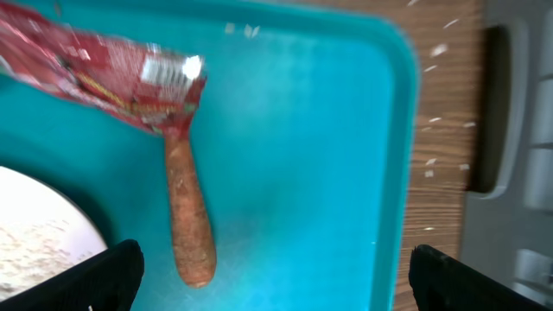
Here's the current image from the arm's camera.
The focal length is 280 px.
Input: What horizontal-and-vertical displacement aligns the gripper with the red wrapper?
Output: Left: 4.0 in / up: 1.6 in.
Input: How far must you still advance to be level with the red wrapper?
Output: About 4.4 in.
